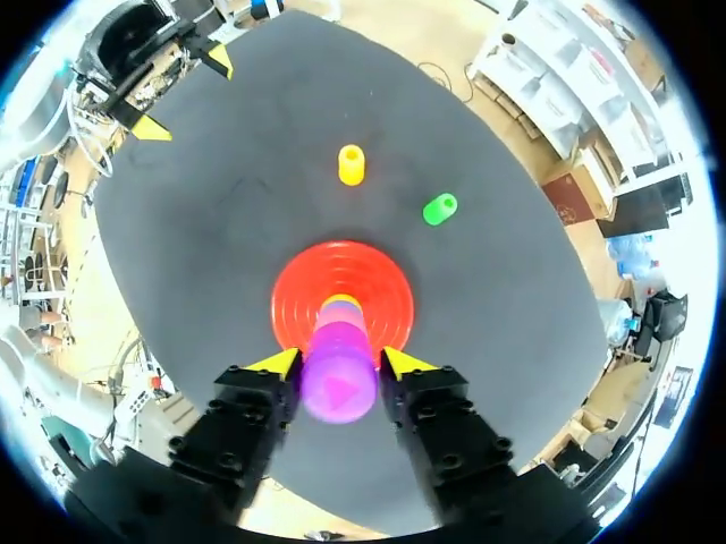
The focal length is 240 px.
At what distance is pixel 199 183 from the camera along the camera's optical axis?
0.298 meters

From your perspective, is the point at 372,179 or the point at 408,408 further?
the point at 372,179

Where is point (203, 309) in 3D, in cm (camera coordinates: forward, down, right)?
(29.4, 6.5, -20.9)

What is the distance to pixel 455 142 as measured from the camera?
0.955 feet

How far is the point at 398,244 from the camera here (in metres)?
0.291

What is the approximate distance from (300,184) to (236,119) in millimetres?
171

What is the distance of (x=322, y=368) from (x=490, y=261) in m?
0.284

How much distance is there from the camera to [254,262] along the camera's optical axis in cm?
29.4

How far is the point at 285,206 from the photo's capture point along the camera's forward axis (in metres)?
0.295

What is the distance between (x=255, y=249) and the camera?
0.294 m

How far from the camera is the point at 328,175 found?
0.966 feet

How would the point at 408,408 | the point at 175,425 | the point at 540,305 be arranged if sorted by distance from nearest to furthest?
the point at 408,408
the point at 540,305
the point at 175,425

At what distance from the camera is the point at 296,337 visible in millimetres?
268

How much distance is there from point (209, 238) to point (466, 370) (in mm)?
407

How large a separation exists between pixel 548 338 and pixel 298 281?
0.400 metres

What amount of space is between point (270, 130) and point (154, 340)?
1.288 feet

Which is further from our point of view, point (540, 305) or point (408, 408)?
point (540, 305)

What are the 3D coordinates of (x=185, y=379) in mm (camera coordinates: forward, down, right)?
(294, 189, -270)

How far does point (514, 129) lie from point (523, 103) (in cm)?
19.8

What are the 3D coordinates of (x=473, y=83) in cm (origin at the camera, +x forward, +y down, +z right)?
(103.8, -115.2, 78.5)

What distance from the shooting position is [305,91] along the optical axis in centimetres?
29.8

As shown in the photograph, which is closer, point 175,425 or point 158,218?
point 158,218

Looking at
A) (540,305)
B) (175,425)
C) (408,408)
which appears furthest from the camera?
(175,425)
